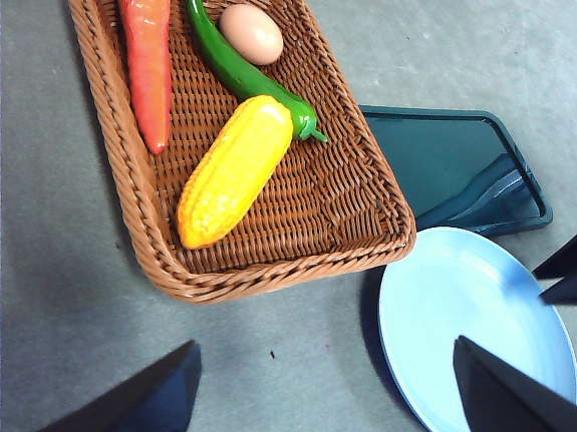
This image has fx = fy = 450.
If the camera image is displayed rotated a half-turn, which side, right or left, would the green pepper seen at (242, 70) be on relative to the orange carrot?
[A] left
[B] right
A
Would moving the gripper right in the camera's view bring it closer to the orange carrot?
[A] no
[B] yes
A
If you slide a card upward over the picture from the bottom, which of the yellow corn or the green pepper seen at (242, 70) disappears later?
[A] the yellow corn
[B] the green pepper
B
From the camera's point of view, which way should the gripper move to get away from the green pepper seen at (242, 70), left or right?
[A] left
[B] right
B
